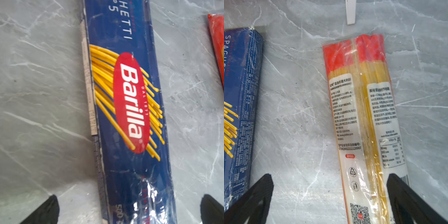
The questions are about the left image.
Looking at the wrist camera feed, what's the up/down separation between the dark blue Barilla pack located at [125, 100] and the gripper's pointing line? Roughly is fine. Spell it out.
Two inches up
How far does the hand have to reach forward to get level with the dark blue Barilla pack located at [125, 100]? Roughly is fine. Spell it out.
Two inches
